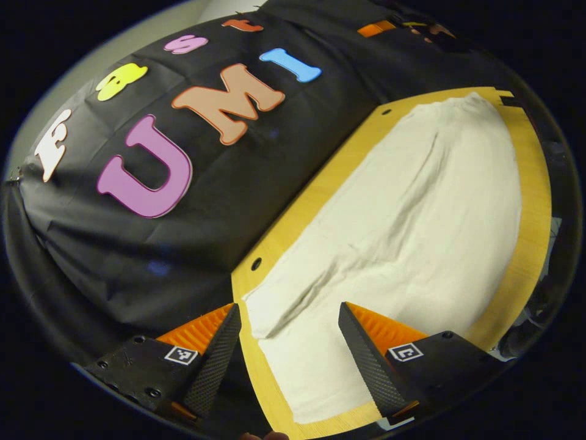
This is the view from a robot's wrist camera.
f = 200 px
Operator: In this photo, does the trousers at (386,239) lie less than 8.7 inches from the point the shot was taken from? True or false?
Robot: False
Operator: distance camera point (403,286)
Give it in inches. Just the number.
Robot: 8
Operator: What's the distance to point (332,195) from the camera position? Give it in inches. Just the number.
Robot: 22
